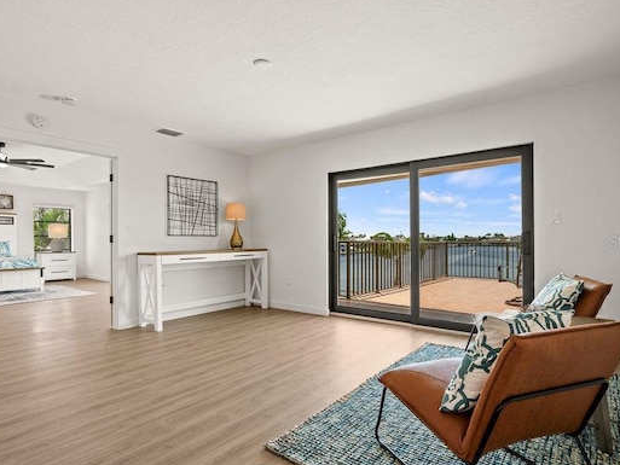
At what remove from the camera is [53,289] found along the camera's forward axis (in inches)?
317

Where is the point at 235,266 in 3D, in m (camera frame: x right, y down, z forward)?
(-1.20, 0.54, 5.97)

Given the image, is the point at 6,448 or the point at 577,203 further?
the point at 577,203

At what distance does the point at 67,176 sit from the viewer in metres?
9.10

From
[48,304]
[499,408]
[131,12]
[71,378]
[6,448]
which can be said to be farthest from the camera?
[48,304]

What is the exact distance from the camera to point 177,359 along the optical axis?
333 cm

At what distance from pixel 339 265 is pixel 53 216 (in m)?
8.26

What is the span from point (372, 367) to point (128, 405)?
1.85m

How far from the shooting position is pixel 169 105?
13.0ft

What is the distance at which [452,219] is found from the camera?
4776 millimetres

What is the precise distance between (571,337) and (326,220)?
411 centimetres

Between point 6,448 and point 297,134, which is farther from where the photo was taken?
point 297,134

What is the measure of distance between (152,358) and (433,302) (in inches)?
148

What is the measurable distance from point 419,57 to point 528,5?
2.55ft

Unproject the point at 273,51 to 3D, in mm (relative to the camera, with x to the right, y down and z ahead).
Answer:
(-275, -1344, 2841)

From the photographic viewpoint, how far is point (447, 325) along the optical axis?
433 cm

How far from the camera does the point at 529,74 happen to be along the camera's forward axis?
3.36 m

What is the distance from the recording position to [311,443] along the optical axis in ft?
6.33

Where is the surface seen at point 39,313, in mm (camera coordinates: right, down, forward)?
(-4038, 1208, 5445)

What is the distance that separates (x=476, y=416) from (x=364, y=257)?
479 cm

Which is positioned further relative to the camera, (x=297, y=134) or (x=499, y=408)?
(x=297, y=134)

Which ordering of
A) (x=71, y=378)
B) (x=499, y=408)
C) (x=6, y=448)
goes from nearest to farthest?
(x=499, y=408)
(x=6, y=448)
(x=71, y=378)

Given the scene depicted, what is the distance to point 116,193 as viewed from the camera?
4567 mm
